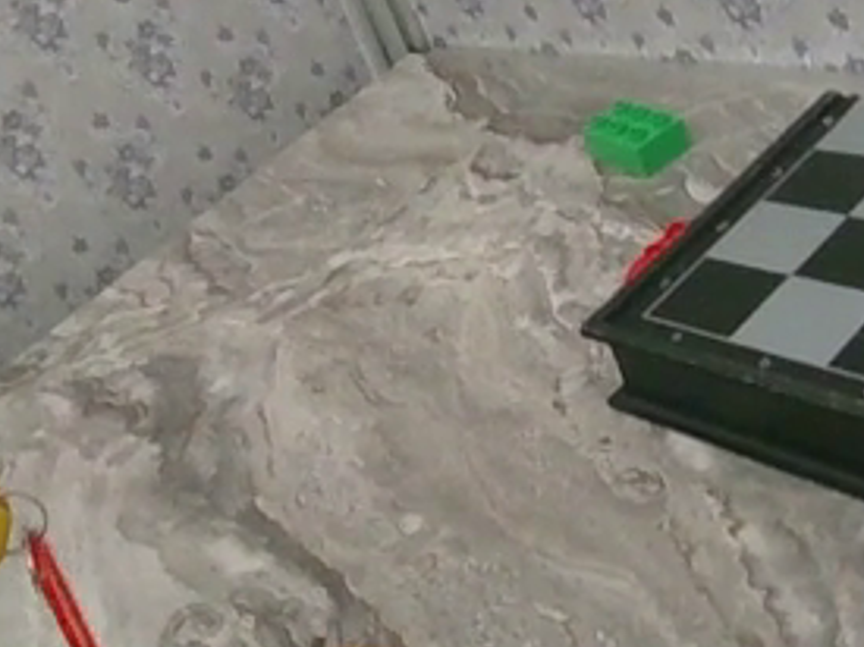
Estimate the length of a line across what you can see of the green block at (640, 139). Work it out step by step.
Physical size ≈ 5.4 cm
Opposite edges: (585, 139), (689, 139)
Size in pixels = 689 - 585 = 104 px
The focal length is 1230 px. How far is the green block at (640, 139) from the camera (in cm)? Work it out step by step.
Distance from the camera = focal length · physical size / size in pixels = 1230 · 5.4 / 104 = 63.9 cm
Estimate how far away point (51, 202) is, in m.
0.83
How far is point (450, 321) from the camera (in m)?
0.61
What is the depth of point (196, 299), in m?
0.74
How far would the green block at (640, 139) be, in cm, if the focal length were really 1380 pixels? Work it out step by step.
Distance from the camera = focal length · physical size / size in pixels = 1380 · 5.4 / 104 = 71.7 cm
